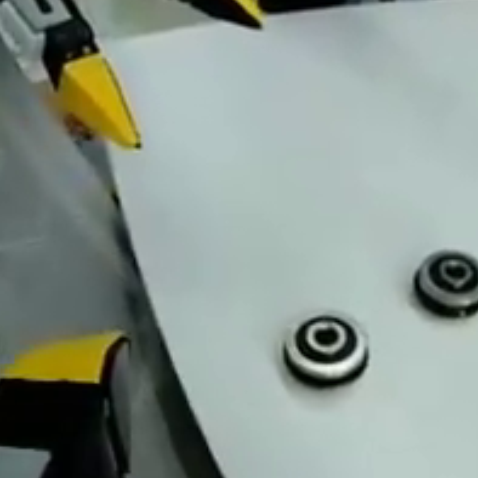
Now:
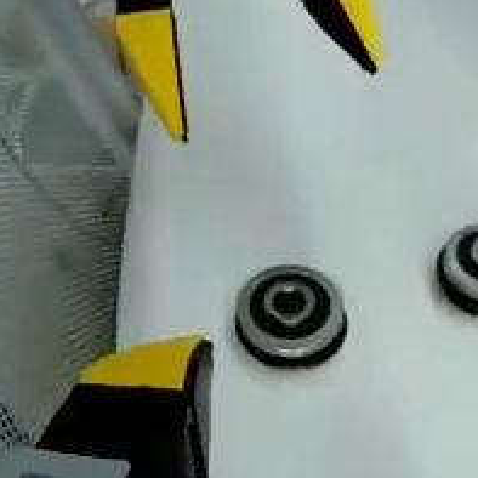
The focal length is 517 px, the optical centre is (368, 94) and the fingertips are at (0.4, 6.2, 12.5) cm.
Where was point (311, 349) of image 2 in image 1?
[348, 369]
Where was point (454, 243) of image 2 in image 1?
[426, 268]
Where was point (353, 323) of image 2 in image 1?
[371, 344]
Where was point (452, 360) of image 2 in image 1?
[445, 354]
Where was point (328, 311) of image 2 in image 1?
[355, 339]
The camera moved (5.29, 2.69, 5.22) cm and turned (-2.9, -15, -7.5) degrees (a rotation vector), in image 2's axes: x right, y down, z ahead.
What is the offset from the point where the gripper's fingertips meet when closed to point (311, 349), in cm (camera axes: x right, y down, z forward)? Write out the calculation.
In image 1: (348, 369)
Lens distortion: large, but it mostly cancels out here
Without the rotation = (348, 369) rotated by (2.9, 15, 7.5) degrees = (449, 344)
Parallax in x = 449 − 311 = 138 px
Pixels from centre = 449 − 368 = 81 px
Depth = (focal length × move right − pixels from centre × move ahead) / parallax = (517 × 5.29 − 81 × 5.22) / 138 = (2734.93 − 422.82) / 138 = 2312.11 / 138 = 16.8 cm
Right of the camera ≈ -2.0 cm
Down from the camera ≈ 9.1 cm
Offset = (right, down, depth) − fingertips = (-2.0, 9.1, 16.8) − (0.4, 6.2, 12.5) = (-2.4, 2.9, 4.3) cm
Would closing now pinch that exact spot? no
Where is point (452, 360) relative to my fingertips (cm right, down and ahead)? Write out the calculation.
In image 1: (445, 354)
Lens distortion: large, but it mostly cancels out here
Without the rotation = (445, 354) rotated by (2.9, 15, 7.5) degrees = (552, 355)
Parallax in x = 552 − 452 = 100 px
Pixels from centre = 552 − 368 = 184 px
Depth = (focal length × move right − pixels from centre × move ahead) / parallax = (517 × 5.29 − 184 × 5.22) / 100 = (2734.93 − 960.48) / 100 = 1774.45 / 100 = 17.7 cm
Right of the camera ≈ 3.2 cm
Down from the camera ≈ 10.1 cm
Offset = (right, down, depth) − fingertips = (3.2, 10.1, 17.7) − (0.4, 6.2, 12.5) = (2.8, 3.9, 5.2) cm
Would closing now pinch that exact spot? no
